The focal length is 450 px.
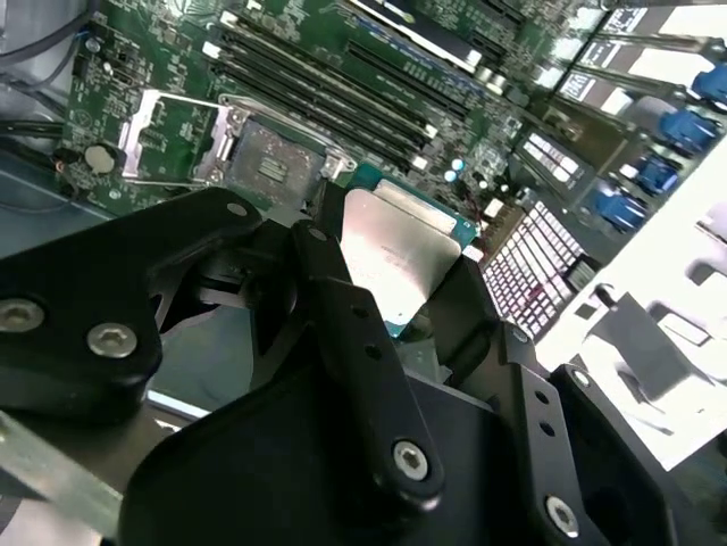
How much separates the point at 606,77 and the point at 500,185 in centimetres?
9.7

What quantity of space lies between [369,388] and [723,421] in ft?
1.858

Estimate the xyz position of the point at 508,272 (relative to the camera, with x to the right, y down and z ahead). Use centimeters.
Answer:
(9.4, 0.2, 28.8)

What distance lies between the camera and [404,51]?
28.5 centimetres

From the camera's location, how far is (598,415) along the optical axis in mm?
102

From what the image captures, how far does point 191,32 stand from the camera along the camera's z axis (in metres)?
0.282

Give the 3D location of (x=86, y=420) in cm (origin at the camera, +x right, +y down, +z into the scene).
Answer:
(-3.8, 2.1, 6.1)

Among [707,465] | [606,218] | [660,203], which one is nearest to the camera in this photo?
[660,203]

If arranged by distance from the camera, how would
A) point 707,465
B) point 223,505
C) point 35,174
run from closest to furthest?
point 223,505
point 35,174
point 707,465

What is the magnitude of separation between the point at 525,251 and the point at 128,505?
265 mm

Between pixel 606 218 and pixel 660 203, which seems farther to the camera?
pixel 606 218

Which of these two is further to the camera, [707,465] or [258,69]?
[707,465]

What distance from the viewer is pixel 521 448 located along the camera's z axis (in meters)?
0.079

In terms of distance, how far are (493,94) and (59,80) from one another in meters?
0.299

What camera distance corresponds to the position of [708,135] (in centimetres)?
17.6

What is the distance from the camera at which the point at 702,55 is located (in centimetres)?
18.6

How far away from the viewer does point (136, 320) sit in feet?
0.226

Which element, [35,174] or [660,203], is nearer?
[660,203]

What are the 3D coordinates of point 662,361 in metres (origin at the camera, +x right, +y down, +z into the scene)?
(0.183, 0.056, 0.271)

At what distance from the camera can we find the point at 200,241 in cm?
9.3

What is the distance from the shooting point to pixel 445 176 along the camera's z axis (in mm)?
316

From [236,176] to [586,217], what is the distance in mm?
230

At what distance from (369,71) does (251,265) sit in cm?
22.5
